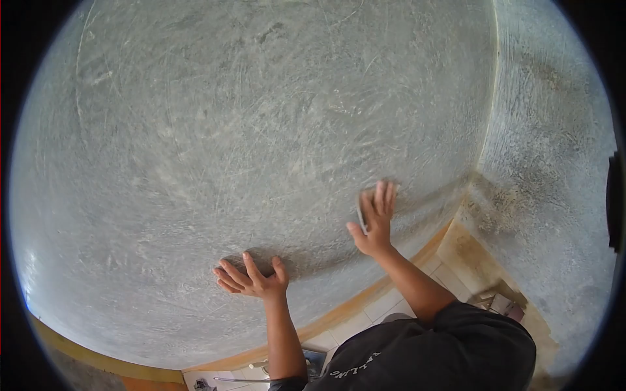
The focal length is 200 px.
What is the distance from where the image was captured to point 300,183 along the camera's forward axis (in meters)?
0.296

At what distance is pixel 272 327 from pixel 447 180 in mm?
693

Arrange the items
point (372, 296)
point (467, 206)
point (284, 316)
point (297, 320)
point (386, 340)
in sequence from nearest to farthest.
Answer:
point (386, 340), point (284, 316), point (297, 320), point (467, 206), point (372, 296)

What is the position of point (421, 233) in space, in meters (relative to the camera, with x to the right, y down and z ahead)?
(0.477, 0.145, 0.814)

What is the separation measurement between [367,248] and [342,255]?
128 millimetres

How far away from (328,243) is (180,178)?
33.7 centimetres

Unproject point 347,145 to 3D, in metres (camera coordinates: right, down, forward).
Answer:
(0.047, -0.086, 0.294)

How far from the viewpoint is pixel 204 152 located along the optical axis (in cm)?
19.4

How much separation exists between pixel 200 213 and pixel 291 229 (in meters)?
0.163

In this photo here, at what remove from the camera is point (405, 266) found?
40.5cm

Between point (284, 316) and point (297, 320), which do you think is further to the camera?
point (297, 320)

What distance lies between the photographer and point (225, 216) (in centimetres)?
26.2

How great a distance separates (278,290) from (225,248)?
0.496 feet

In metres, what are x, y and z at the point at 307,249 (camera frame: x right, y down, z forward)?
(-0.019, 0.101, 0.419)

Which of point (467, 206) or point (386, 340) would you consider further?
point (467, 206)

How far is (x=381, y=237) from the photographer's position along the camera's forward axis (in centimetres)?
42.2

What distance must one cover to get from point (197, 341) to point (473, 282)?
5.416 feet

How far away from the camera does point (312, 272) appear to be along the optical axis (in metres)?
0.509

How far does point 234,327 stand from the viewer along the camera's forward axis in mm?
531

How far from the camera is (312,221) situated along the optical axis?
1.202 ft

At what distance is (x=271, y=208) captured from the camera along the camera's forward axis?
29.8 centimetres

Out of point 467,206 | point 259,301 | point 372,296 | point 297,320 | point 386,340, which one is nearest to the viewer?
point 386,340
